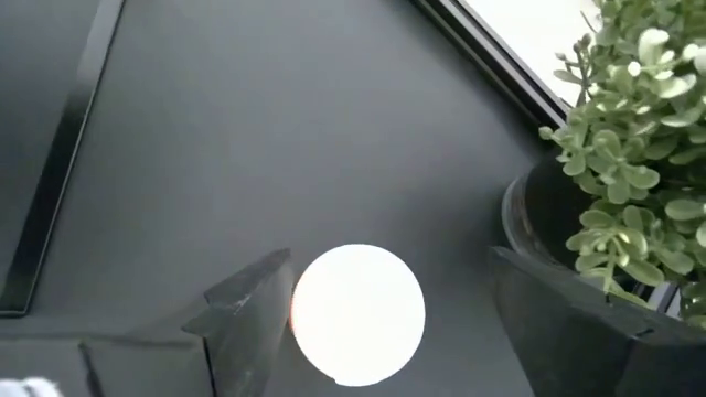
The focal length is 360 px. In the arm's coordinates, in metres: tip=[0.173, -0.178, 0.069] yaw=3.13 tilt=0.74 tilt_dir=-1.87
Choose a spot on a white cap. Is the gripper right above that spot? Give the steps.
White cap: pixel (356, 320)
Going straight down, the gripper lands at: (379, 266)
Error right in the picture ≈ -0.007 m
Error up in the picture ≈ -0.017 m
Picture right, in the arm's axes = (cos(yaw), sin(yaw)) = (cos(3.13), sin(3.13)) = (-1.000, 0.012)
Picture up, in the arm's axes = (-sin(yaw), cos(yaw)) = (-0.012, -1.000)
Move = error right * picture right + error up * picture up = -0.007 * (-1.000, 0.012) + (-0.017) * (-0.012, -1.000) = (0.007, 0.017) m
Target = tip + move = (0.173, -0.178) + (0.007, 0.017) = (0.180, -0.161) m
Distance to move = sqrt(0.007^2 + 0.017^2) = 0.018 m
Lined up (within 0.02 m)? 0.018 < 0.02, so yes
